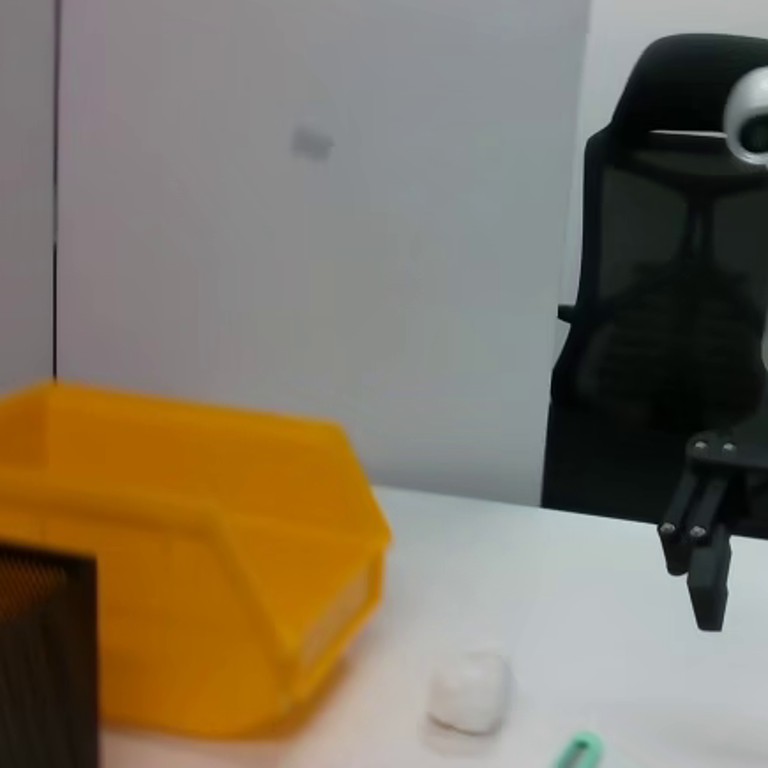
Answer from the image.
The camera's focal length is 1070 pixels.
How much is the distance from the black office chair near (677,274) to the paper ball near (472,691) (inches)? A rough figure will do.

68in

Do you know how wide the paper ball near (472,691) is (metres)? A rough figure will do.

0.04m

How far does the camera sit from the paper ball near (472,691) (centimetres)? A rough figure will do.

51cm

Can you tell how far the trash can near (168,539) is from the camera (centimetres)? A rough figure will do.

47cm

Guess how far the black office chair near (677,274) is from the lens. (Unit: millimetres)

2160mm

